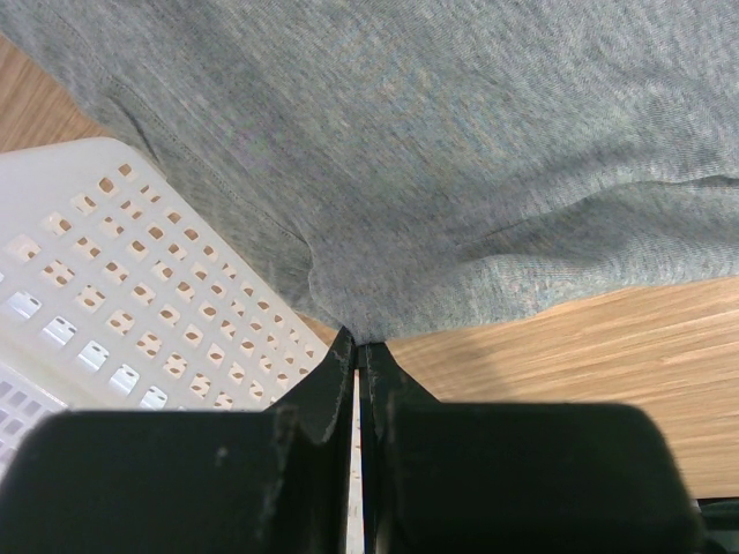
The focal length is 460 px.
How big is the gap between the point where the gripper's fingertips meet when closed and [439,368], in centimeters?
9.4

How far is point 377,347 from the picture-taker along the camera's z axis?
121mm

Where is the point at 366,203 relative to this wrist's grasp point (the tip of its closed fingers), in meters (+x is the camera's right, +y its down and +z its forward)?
(0.002, -0.047, 0.026)

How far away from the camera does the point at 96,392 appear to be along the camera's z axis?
0.114 meters

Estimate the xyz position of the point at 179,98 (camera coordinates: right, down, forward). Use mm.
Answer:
(-70, -67, 166)

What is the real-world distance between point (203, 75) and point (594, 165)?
136 millimetres

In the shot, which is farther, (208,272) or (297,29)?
(208,272)

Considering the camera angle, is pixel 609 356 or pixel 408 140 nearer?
pixel 408 140

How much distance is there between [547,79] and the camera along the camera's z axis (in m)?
0.134

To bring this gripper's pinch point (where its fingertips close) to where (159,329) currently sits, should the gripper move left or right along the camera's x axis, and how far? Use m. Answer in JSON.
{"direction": "left", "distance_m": 0.064}

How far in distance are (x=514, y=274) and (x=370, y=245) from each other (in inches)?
2.25

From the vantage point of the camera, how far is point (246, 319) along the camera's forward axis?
0.185 meters

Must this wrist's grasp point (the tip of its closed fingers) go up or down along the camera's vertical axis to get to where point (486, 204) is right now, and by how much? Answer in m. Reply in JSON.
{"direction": "up", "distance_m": 0.045}

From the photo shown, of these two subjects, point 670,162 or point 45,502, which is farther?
point 670,162

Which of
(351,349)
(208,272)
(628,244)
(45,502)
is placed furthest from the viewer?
(208,272)

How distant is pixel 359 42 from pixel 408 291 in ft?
0.279

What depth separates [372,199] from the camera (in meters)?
0.173

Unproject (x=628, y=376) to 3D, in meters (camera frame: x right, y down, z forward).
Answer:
(0.116, 0.044, 0.202)

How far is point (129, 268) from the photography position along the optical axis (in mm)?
147

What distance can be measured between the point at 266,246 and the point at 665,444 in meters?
0.185

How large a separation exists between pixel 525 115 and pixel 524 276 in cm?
5.3

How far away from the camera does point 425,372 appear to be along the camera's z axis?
236 millimetres

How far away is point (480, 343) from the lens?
211 millimetres

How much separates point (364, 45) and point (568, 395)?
181 mm

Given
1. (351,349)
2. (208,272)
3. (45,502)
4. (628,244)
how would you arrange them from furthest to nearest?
(208,272)
(628,244)
(351,349)
(45,502)

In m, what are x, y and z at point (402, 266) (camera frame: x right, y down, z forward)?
(0.012, -0.005, 0.176)

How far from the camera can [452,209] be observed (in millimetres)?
168
